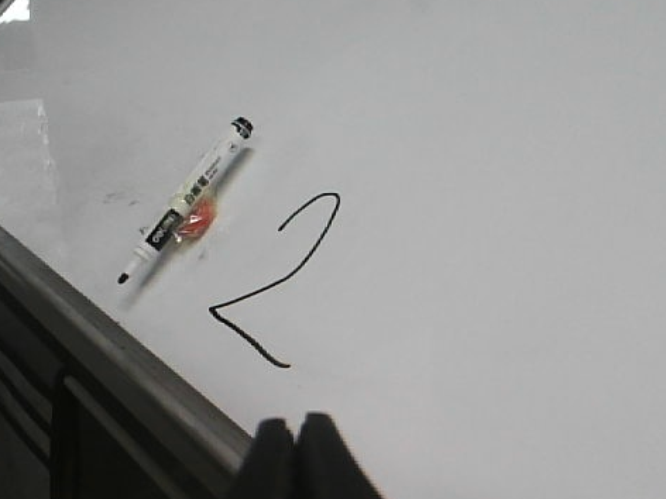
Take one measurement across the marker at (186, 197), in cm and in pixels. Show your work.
Physical span ≈ 13.7 cm
Endpoints: (118, 282), (248, 122)
Apparent span = √((248 - 118)² + (282 - 122)²) = 206 px
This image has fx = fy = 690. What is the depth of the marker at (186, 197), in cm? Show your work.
Depth = focal length × physical span / apparent span = 690 × 13.7 / 206 = 45.9 cm
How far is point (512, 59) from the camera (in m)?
0.41
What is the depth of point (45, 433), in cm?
65.9
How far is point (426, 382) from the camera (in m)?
0.33
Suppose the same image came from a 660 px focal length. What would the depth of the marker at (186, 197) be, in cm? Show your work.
Depth = focal length × physical span / apparent span = 660 × 13.7 / 206 = 43.9 cm
